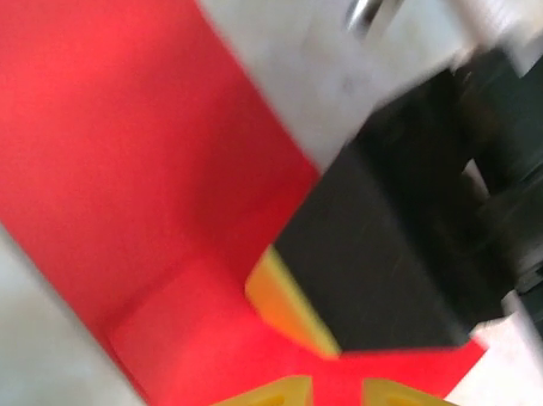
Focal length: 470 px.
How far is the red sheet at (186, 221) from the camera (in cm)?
15.7
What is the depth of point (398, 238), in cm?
11.1
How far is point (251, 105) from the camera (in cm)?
17.4
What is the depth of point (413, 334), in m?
0.116
